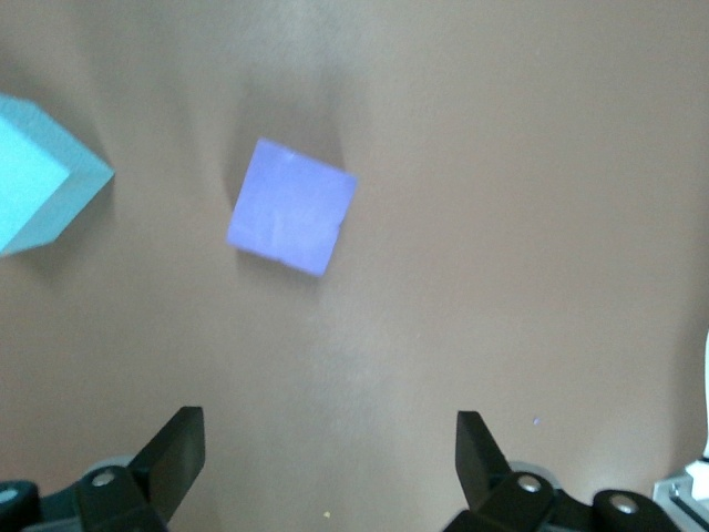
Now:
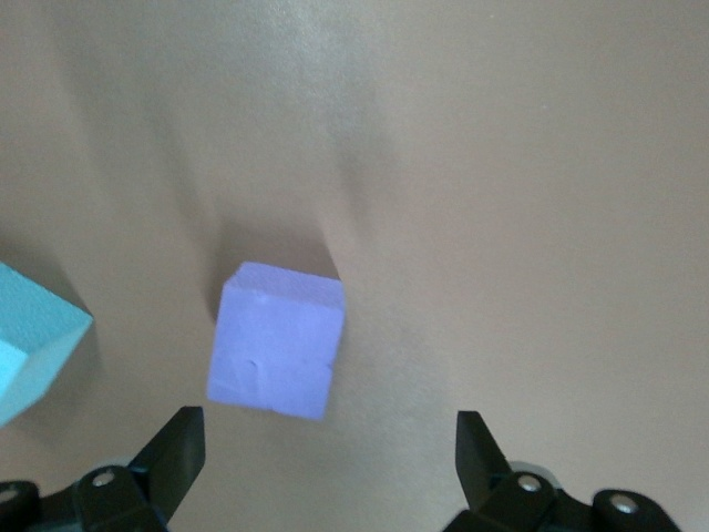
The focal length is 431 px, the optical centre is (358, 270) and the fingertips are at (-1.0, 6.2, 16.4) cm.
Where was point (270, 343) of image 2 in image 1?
[290, 198]
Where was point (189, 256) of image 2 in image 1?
[212, 127]
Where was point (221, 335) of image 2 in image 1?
[249, 183]
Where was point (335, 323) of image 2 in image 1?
[348, 188]
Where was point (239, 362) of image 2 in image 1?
[260, 211]
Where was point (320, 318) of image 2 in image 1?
[336, 183]
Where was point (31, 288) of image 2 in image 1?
[61, 130]
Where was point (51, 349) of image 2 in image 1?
[80, 186]
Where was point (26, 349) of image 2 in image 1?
[67, 169]
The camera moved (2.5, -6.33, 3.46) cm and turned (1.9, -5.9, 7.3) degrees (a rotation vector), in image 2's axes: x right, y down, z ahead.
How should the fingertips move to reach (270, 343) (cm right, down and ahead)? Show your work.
In image 1: (290, 198)
Lens distortion: small
Without the rotation = (290, 198) rotated by (-1.9, 5.9, -7.3) degrees = (327, 220)
Disparity in y = 220 - 343 = -123 px
Pixels from centre = 220 - 270 = -50 px
Depth = (focal length × move down - pixels from centre × move ahead) / disparity = (431 × (-6.33) - (-50) × 3.46) / (-123) = (-2728.23 - (-173)) / (-123) = -2555.23 / (-123) = 20.8 cm
Right of the camera = (x - centre x) × depth / focal length = (270 - 358) × 20.8 / 431 = -4.2 cm
Down from the camera = (y - centre y) × depth / focal length = (343 - 270) × 20.8 / 431 = 3.5 cm
Offset = (right, down, depth) - fingertips = (-4.2, 3.5, 20.8) - (-1.0, 6.2, 16.4) = (-3.2, -2.7, 4.4) cm
Between the fingers? no
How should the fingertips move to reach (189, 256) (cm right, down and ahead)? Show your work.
In image 1: (212, 127)
Lens distortion: small
Without the rotation = (212, 127) rotated by (-1.9, 5.9, -7.3) degrees = (246, 163)
Disparity in y = 163 - 256 = -93 px
Pixels from centre = 163 - 270 = -107 px
Depth = (focal length × move down - pixels from centre × move ahead) / disparity = (431 × (-6.33) - (-107) × 3.46) / (-93) = (-2728.23 - (-370.22)) / (-93) = -2358.01 / (-93) = 25.4 cm
Right of the camera = (x - centre x) × depth / focal length = (189 - 358) × 25.4 / 431 = -10.0 cm
Down from the camera = (y - centre y) × depth / focal length = (256 - 270) × 25.4 / 431 = -0.8 cm
Offset = (right, down, depth) - fingertips = (-10.0, -0.8, 25.4) - (-1.0, 6.2, 16.4) = (-9.0, -7.0, 9.0) cm
Between the fingers? no
